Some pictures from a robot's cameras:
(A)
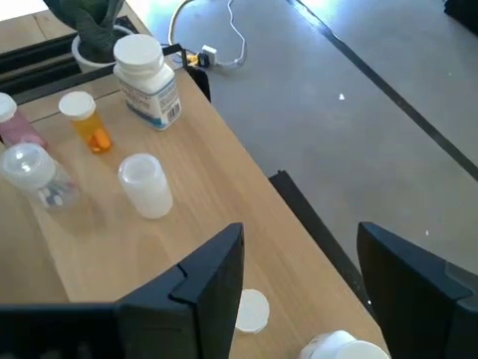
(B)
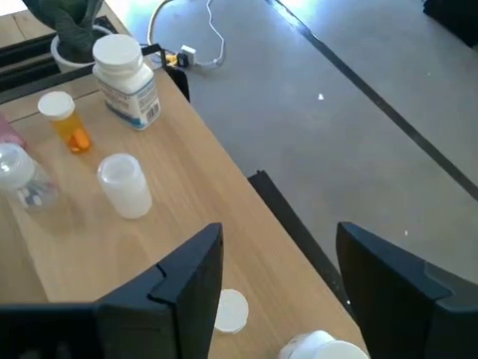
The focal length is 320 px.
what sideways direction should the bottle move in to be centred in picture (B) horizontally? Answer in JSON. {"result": "right"}
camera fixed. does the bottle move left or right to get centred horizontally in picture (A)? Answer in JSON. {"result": "right"}
